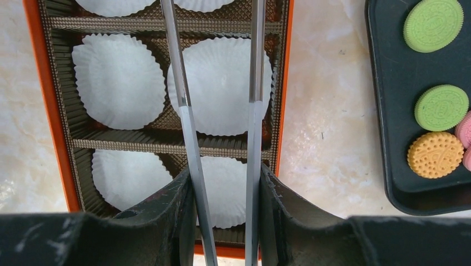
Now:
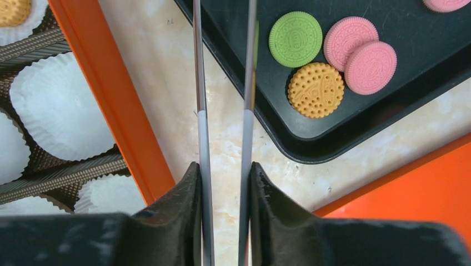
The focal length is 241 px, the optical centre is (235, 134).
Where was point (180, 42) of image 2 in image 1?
[341, 73]
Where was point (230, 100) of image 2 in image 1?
[357, 135]
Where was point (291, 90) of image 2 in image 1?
[416, 147]
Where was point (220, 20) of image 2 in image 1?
[385, 68]
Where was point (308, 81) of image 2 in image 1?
[435, 146]
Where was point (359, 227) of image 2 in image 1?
on the gripper
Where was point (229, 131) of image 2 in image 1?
[342, 159]
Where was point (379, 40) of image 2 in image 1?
out of view
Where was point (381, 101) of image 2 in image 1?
out of view
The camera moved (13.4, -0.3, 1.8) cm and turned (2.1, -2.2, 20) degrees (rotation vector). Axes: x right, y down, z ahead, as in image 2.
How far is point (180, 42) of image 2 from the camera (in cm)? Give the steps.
In image 1: (341, 73)
Lens distortion: small
Without the rotation = (341, 73) rotated by (-2.1, 2.2, -20) degrees = (325, 47)
Disparity in x = 325 − 180 = 145 px
Pixels from centre = 325 − 235 = 90 px
Depth = (focal length × move right − pixels from centre × move ahead) ÷ disparity = (241 × 13.4 − 90 × 1.8) ÷ 145 = (3229.4 − 162) ÷ 145 = 3067.4 ÷ 145 = 21.2 cm
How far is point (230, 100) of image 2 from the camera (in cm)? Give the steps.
In image 1: (357, 135)
Lens distortion: small
Without the rotation = (357, 135) rotated by (-2.1, 2.2, -20) degrees = (363, 100)
Disparity in x = 363 − 230 = 133 px
Pixels from centre = 363 − 235 = 128 px
Depth = (focal length × move right − pixels from centre × move ahead) ÷ disparity = (241 × 13.4 − 128 × 1.8) ÷ 133 = (3229.4 − 230.4) ÷ 133 = 2999 ÷ 133 = 22.5 cm
